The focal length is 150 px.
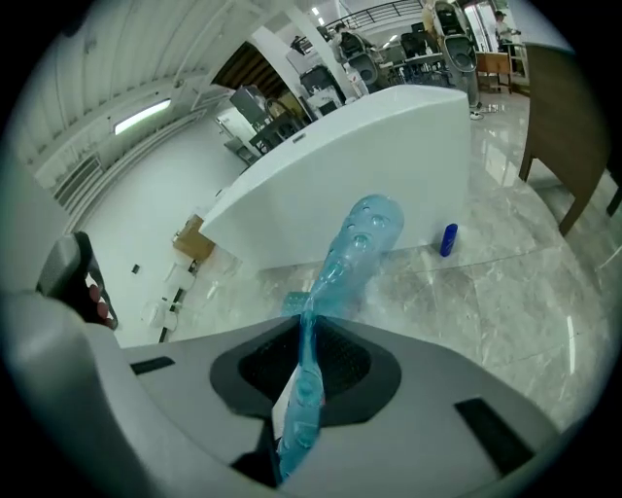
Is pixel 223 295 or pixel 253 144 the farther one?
pixel 253 144

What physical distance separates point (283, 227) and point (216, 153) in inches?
176.85

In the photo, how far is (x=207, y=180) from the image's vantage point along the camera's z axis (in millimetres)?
3159

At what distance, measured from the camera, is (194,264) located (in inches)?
108.91

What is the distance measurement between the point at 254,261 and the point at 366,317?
859mm

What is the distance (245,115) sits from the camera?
8.243 feet

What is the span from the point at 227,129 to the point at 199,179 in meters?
2.15

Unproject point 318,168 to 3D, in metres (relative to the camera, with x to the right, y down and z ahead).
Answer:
(0.024, -0.233, 0.409)

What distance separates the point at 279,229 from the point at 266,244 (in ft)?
0.64

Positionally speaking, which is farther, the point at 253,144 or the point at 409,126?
the point at 253,144

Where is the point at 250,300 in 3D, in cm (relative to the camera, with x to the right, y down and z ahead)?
(-46.1, 41.4, 104.4)

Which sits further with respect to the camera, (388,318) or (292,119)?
(292,119)

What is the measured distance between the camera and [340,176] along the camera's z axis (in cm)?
41.6

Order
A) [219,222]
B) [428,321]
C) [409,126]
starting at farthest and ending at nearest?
1. [219,222]
2. [428,321]
3. [409,126]

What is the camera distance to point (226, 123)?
3.56 meters

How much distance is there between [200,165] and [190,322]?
3680 mm

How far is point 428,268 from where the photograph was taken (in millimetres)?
520

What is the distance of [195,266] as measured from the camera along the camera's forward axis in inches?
107.15

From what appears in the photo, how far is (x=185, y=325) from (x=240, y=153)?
4632 mm

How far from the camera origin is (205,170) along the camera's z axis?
3110 mm

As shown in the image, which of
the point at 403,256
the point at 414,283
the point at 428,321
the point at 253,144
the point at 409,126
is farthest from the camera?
the point at 253,144

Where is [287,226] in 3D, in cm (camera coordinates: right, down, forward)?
(-10.6, -9.2, 66.1)

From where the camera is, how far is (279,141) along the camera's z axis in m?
2.78
